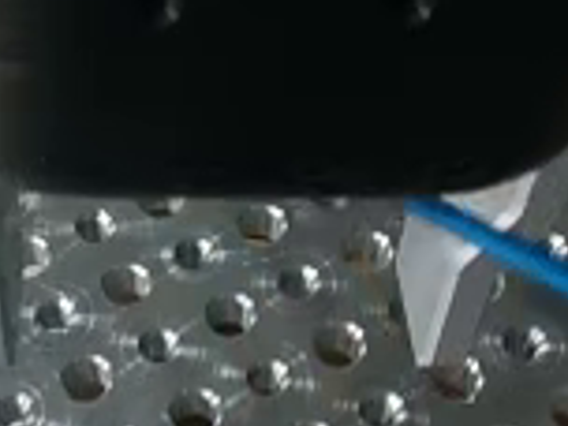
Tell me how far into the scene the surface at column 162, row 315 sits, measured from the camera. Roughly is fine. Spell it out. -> two hundred four millimetres
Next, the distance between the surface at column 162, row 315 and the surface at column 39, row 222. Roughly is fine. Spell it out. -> thirty-two millimetres
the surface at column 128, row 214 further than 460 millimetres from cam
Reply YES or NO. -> NO
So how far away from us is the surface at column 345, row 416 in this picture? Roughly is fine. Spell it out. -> one hundred ninety-five millimetres
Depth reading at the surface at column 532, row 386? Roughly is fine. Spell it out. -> two hundred millimetres
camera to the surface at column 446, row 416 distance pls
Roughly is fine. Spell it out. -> one hundred ninety-six millimetres
